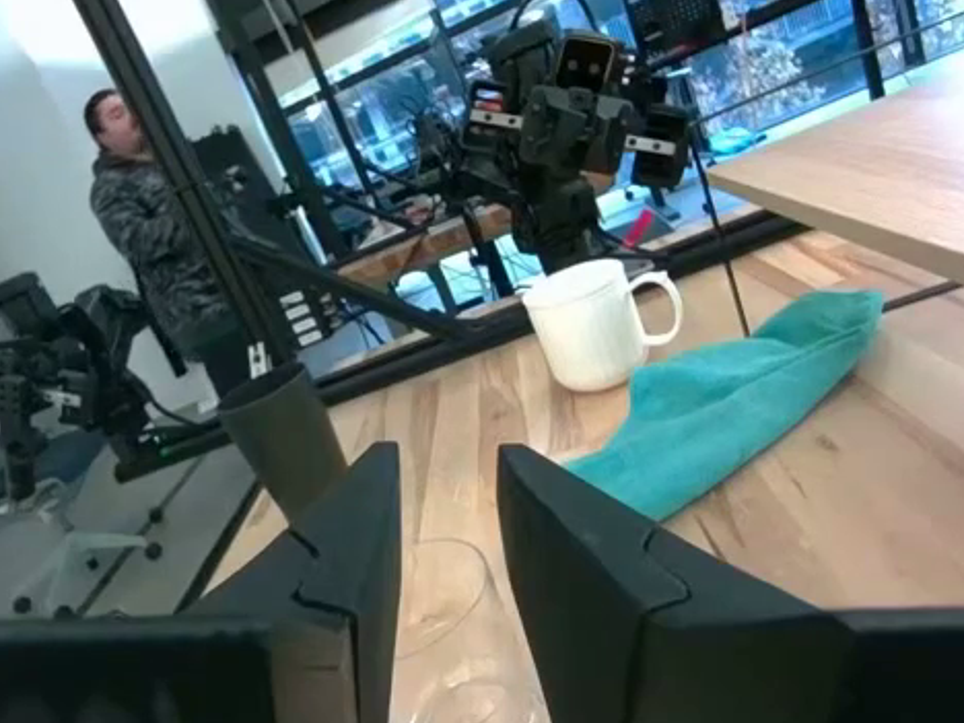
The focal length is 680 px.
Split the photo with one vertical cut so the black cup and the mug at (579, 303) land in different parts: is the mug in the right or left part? right
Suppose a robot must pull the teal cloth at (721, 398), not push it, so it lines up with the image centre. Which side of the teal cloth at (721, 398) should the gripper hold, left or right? left
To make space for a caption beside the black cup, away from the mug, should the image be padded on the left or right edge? left
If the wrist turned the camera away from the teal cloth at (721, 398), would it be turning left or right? left
